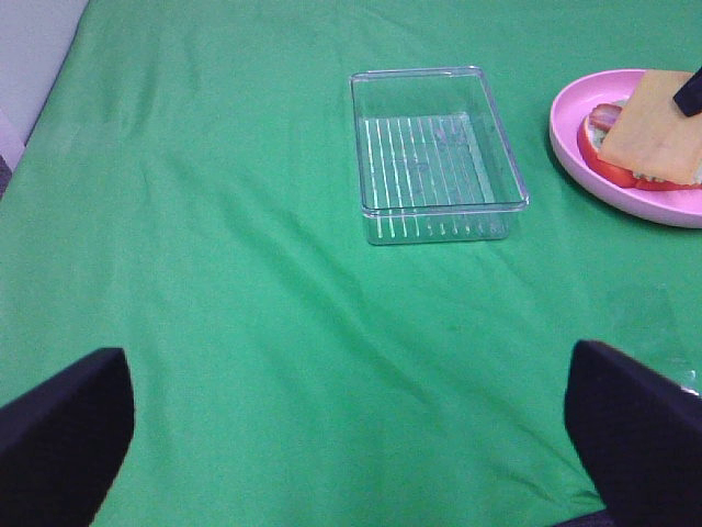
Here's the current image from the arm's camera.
How far is the point at x=399, y=439 from the point at x=483, y=270 in mm? Roughly is fine. Number only. Answer: 157
Quick sanity check: the point at x=511, y=340 more than 740 millimeters out from the camera? Answer: Nope
Distance between the point at x=183, y=508 and the point at x=511, y=340 please
I need it in mm. Roughly is fine. Number only. Answer: 248
How far is the point at x=417, y=242 from where the picture was taken in mm? Roughly is fine. Number only. Answer: 462
What's the distance from my viewpoint to the point at x=83, y=447 in mm? Roughly is fine. Number only. Answer: 100
For the point at x=483, y=270 and the point at x=183, y=508, whose distance to the camera is larger? Answer: point at x=483, y=270
